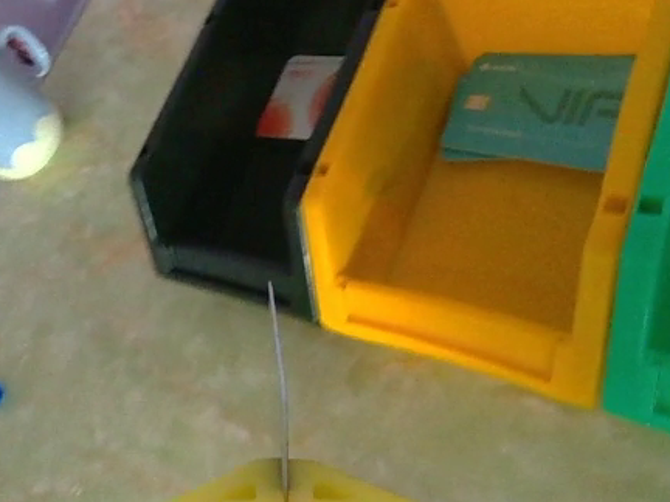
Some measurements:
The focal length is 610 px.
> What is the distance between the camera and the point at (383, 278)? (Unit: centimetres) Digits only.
30
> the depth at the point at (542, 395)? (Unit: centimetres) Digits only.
26
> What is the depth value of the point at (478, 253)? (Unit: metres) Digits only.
0.29
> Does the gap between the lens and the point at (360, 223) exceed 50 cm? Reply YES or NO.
NO
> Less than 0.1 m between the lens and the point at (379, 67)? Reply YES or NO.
NO
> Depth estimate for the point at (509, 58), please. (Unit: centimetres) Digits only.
32
